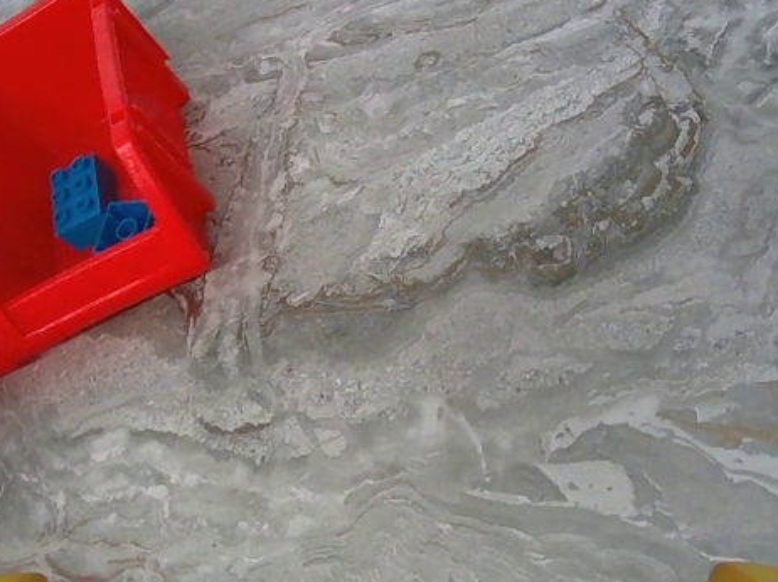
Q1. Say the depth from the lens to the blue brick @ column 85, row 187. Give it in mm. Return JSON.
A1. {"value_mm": 373}

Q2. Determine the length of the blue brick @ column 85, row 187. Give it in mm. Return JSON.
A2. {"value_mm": 54}

